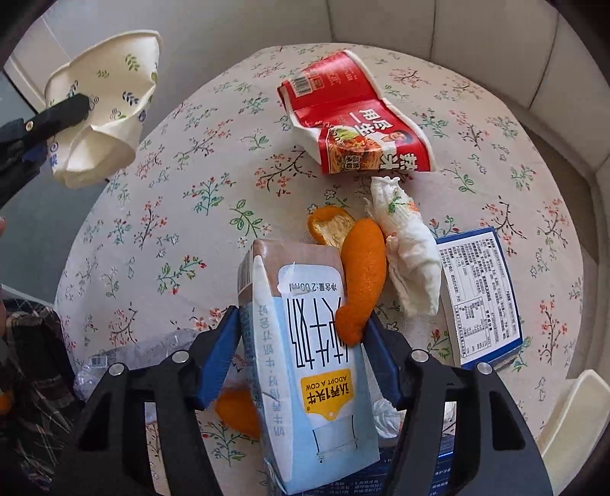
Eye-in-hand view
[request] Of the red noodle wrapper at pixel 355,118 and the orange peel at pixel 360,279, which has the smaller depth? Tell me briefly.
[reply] The orange peel, it seems.
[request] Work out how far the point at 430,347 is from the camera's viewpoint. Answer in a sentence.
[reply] The depth is 0.129 m.
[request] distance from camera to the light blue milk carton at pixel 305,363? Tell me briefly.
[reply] About 0.091 m.
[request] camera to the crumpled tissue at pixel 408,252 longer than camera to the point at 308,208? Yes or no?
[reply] No.
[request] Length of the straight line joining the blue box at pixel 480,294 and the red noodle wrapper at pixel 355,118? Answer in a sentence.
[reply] It comes to 0.162 m.
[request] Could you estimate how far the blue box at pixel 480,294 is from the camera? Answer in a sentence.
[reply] It's 0.118 m away.
